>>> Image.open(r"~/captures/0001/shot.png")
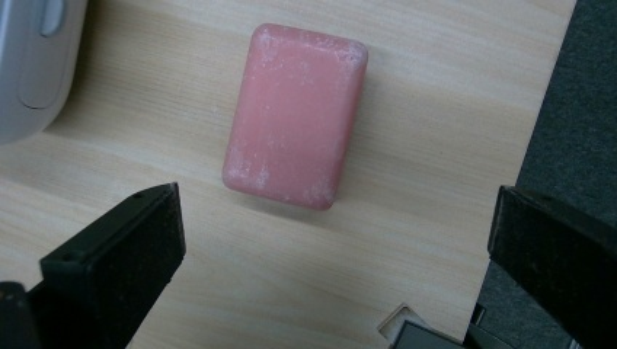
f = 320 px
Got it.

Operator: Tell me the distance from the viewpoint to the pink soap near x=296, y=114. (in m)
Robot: 0.136 m
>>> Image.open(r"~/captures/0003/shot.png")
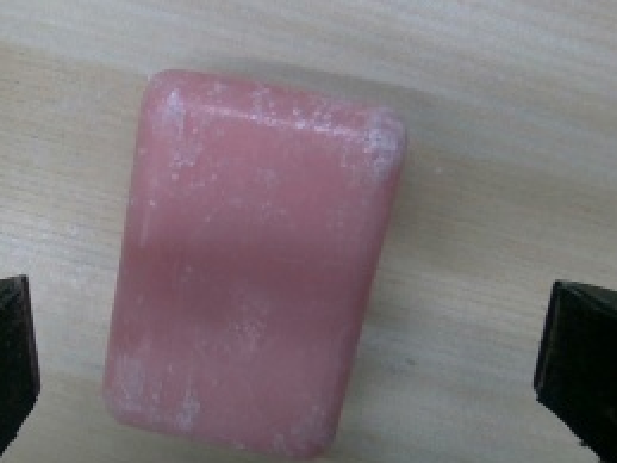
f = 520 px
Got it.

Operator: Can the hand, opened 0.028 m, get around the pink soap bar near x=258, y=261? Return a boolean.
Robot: false
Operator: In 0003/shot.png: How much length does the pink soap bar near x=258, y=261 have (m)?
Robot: 0.073 m
